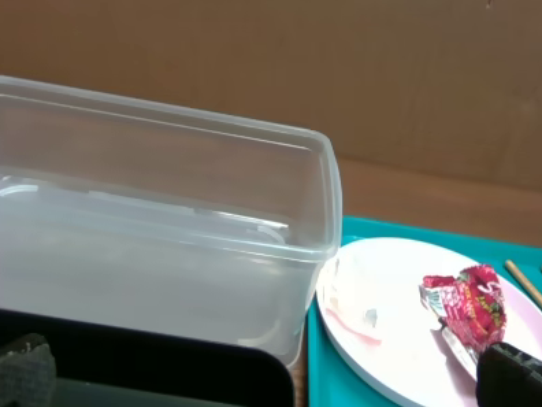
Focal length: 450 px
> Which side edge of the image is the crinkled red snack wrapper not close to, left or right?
left
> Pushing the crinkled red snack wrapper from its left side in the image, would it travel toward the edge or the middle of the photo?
the edge
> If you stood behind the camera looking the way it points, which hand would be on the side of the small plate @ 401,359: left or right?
right
